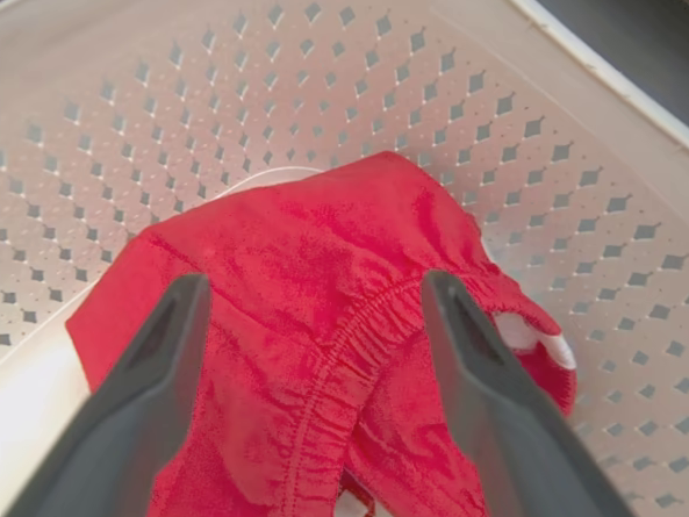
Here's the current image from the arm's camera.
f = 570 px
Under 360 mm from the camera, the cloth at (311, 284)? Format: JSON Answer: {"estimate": true}
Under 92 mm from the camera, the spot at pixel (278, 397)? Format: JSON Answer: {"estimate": false}
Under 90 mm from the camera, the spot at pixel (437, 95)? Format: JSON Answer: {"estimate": false}
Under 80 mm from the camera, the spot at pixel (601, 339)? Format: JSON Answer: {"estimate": false}
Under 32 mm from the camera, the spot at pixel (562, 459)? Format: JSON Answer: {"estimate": false}
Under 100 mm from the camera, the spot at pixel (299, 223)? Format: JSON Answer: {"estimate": false}
